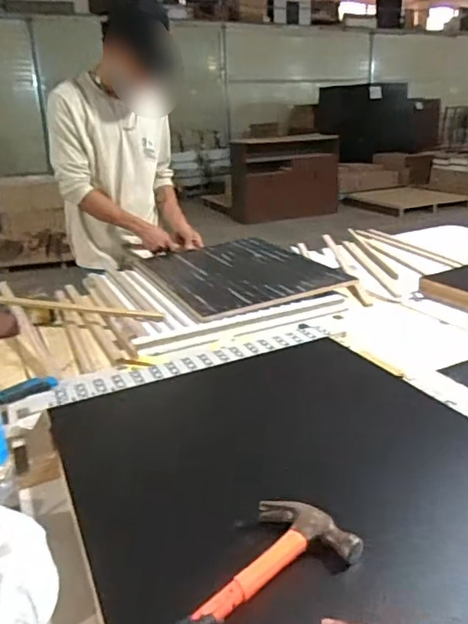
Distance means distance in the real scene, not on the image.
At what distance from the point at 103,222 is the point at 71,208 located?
0.104 m

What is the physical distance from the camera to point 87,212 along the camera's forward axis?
161.7 cm

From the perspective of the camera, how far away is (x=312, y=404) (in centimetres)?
82.8

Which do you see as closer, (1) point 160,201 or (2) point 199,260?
(2) point 199,260

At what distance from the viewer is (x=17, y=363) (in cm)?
108.1

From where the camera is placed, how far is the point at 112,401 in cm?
81.8

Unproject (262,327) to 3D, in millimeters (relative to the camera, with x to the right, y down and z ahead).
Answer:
(61, 32, 1115)

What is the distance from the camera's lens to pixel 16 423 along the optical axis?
797mm

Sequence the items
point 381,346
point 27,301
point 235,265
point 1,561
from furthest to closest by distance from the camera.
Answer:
point 235,265
point 27,301
point 381,346
point 1,561

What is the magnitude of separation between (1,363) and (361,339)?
740 millimetres

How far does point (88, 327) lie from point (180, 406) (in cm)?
50.7

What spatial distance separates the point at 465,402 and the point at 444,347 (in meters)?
0.263

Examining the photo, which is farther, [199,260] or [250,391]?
[199,260]

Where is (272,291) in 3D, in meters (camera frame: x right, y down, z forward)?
(0.096, -0.053, 1.306)

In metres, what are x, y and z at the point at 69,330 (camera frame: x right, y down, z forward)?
(-0.377, 0.040, 1.209)

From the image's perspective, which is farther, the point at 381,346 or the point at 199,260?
the point at 199,260

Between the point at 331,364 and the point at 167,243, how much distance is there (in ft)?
3.060

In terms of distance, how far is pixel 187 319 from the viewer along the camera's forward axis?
1.186m

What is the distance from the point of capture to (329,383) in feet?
2.822

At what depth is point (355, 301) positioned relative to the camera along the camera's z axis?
4.271 ft

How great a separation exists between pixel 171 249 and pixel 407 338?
34.45 inches

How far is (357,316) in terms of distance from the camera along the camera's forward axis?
3.990ft

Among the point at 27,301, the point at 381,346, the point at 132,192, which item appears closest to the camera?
the point at 381,346
